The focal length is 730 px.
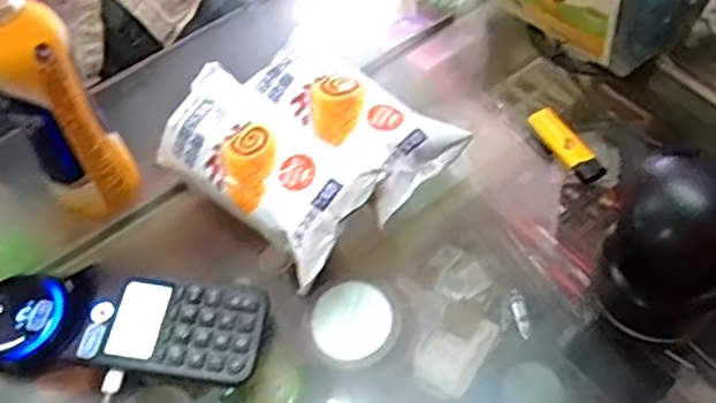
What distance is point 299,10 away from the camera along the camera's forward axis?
3.127 ft

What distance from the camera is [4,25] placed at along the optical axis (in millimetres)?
462

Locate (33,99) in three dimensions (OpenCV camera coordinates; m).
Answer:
(-0.216, -0.068, 0.487)

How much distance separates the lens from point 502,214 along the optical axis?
0.839m

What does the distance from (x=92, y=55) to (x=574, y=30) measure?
49.2 cm

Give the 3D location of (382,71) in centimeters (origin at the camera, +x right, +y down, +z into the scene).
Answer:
(2.9, -15.4, 87.3)

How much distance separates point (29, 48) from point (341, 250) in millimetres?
338

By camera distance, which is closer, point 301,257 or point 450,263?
point 301,257

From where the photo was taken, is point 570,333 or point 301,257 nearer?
point 301,257

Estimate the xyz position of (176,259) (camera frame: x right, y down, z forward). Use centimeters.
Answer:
(-15.4, 4.9, 62.2)

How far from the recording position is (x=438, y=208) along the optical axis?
85.2 cm

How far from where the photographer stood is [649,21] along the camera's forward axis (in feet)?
2.084

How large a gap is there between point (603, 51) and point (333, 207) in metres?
0.287

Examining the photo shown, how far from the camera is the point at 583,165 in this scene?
1.944ft

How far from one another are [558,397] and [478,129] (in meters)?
0.323

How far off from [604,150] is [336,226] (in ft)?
1.447

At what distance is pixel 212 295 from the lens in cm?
51.7

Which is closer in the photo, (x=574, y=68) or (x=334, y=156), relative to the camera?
(x=334, y=156)

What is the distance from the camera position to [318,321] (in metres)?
0.559

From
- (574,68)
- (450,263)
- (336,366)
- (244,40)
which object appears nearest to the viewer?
(336,366)

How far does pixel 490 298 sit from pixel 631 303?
1.021ft

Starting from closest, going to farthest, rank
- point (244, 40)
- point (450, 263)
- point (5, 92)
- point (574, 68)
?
point (5, 92), point (574, 68), point (450, 263), point (244, 40)

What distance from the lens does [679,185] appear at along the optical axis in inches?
16.76
